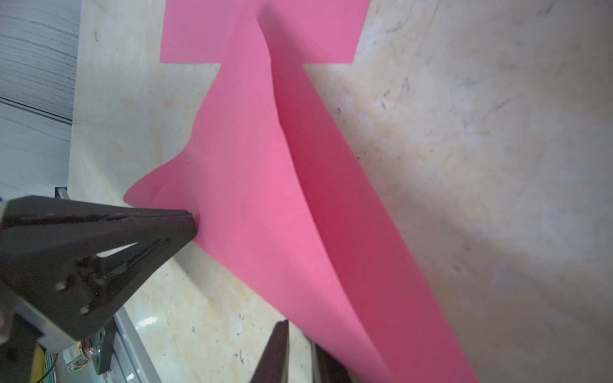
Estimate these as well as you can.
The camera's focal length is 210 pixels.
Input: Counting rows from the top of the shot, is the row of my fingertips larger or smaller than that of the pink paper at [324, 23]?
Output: Larger.
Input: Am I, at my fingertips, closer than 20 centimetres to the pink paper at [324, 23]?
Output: Yes.
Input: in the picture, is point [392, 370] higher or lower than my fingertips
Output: Lower.
